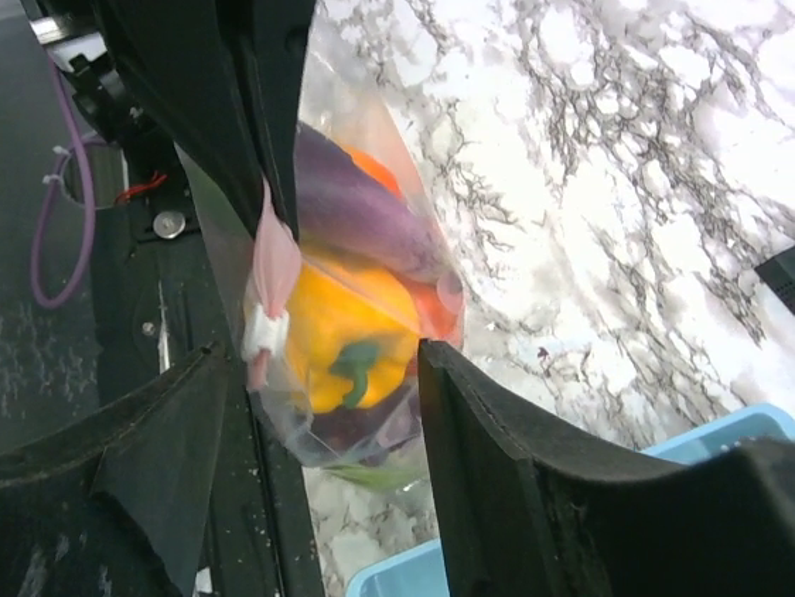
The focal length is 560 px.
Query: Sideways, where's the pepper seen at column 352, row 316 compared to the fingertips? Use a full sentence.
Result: The lateral shift required before the jaws line up with the pepper seen at column 352, row 316 is 0.9 cm to the right.
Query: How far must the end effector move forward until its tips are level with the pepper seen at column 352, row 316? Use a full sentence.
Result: Looking down the gripper's axis, the fingertips are behind the pepper seen at column 352, row 316 by 6.3 cm.
